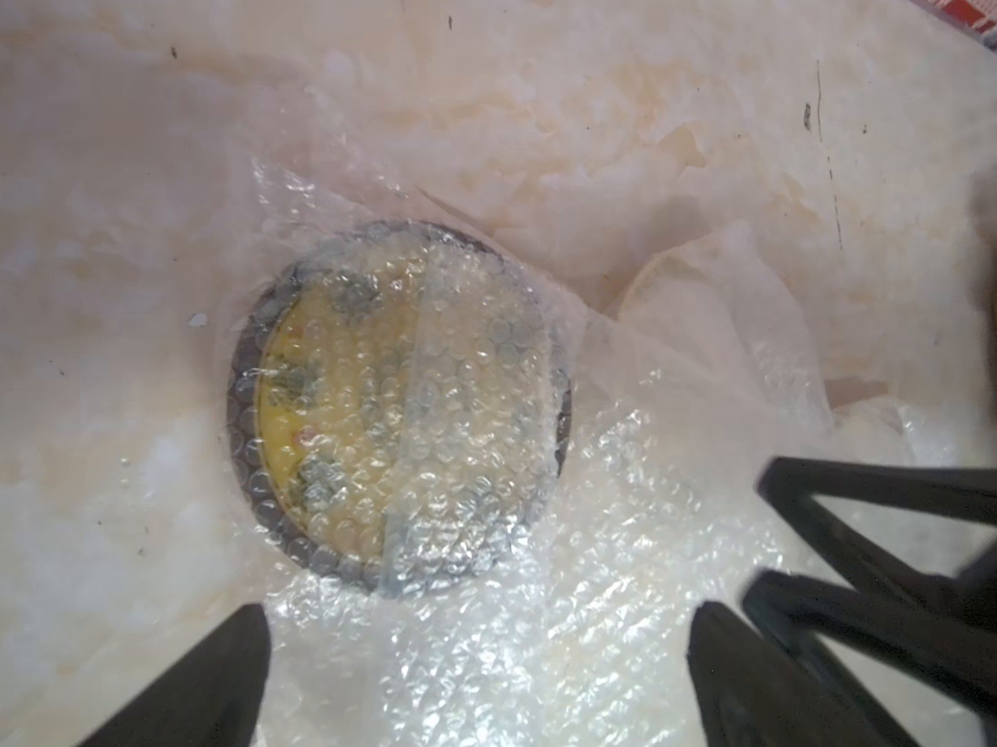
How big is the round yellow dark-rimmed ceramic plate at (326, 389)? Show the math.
Physical size ≈ 16.1 cm
Edges: (231, 397), (568, 415)
Size in pixels = √((568 - 231)² + (415 - 397)²) = 337 px
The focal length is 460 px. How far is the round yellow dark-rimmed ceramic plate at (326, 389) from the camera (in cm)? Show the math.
Depth = focal length · physical size / size in pixels = 460 · 16.1 / 337 = 22.0 cm
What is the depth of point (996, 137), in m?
0.498
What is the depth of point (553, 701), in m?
0.233
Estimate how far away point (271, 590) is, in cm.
18.7
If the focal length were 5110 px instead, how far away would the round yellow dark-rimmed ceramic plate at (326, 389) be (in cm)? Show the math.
Depth = focal length · physical size / size in pixels = 5110 · 16.1 / 337 = 244.1 cm
